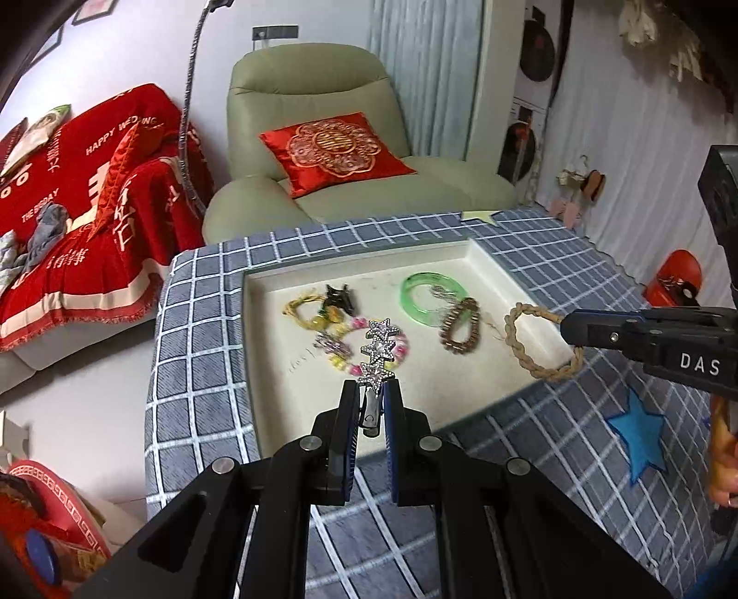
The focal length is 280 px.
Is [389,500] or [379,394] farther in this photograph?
[389,500]

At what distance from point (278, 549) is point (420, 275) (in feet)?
0.990

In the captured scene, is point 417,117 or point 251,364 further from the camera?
point 417,117

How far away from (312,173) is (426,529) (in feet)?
2.817

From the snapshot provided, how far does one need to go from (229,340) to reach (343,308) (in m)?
0.119

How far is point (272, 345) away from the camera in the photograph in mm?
251

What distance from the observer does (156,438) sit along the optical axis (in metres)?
0.169

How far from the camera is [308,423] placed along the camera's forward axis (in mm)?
204

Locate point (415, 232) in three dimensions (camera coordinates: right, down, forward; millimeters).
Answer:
(67, -127, 422)

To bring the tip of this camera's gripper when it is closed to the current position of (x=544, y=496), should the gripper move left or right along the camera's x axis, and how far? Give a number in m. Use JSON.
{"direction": "right", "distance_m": 0.045}

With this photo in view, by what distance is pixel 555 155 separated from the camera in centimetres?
175.3

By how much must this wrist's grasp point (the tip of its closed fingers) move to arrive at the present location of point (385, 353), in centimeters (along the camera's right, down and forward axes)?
(0.7, -1.6, 0.8)

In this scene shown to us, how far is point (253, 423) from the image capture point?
0.168 metres

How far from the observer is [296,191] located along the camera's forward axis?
770 mm

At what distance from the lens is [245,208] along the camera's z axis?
0.589m

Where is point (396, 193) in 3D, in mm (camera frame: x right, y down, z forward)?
(68, -340, 741)

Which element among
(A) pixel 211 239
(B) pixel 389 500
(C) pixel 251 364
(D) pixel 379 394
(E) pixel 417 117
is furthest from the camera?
(E) pixel 417 117

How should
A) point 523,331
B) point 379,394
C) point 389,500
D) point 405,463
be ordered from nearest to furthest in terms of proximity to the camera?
point 405,463, point 379,394, point 389,500, point 523,331

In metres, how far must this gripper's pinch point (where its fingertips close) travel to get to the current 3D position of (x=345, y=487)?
0.065

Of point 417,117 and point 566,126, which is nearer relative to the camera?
point 417,117

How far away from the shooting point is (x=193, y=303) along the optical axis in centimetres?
28.3

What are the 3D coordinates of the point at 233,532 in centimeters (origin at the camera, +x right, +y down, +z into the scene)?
(-3.5, 5.5, 5.0)

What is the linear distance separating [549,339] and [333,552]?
28.2 centimetres

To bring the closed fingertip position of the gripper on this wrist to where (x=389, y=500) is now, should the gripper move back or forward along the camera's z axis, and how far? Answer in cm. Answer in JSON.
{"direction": "forward", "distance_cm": 3.7}

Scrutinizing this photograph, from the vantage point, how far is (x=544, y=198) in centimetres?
203.6

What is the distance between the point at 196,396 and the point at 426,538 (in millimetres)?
215

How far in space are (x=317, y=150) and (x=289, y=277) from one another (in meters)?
0.682
